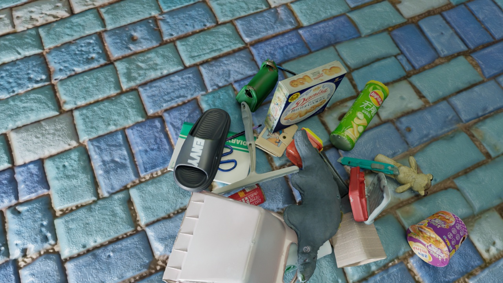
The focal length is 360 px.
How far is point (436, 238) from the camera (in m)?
0.812
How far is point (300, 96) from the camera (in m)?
0.912
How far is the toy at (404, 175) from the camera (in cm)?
94.4
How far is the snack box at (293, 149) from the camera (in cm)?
94.5
